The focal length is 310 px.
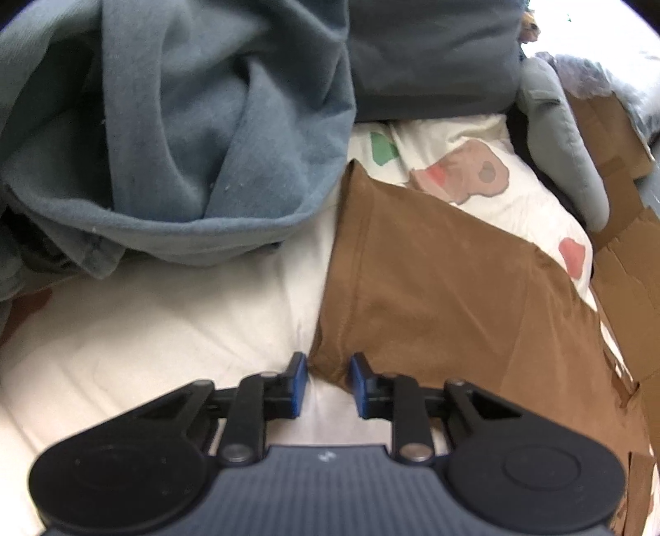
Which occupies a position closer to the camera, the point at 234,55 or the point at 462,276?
the point at 234,55

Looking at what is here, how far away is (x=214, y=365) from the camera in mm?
125

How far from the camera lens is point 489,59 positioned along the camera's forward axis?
0.24 m

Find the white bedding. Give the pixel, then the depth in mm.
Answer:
(165, 330), 124 mm

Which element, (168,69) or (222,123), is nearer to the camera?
(168,69)

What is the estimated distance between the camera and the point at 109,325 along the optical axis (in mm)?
112

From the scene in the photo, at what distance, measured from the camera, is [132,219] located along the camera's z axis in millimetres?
88

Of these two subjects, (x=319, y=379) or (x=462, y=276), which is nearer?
(x=319, y=379)

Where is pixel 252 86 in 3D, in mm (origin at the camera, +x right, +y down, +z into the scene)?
(-39, -99, 130)

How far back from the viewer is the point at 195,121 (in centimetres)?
11.1

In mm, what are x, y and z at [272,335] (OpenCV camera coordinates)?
(-27, 28, 144)

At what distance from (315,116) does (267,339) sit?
0.489ft

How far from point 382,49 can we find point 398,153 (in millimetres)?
109

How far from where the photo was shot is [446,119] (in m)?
0.29

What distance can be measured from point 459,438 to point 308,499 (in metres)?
0.04

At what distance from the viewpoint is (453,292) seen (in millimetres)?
186

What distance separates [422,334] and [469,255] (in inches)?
3.42

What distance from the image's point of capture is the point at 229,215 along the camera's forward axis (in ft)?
0.47

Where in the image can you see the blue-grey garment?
(173,136)
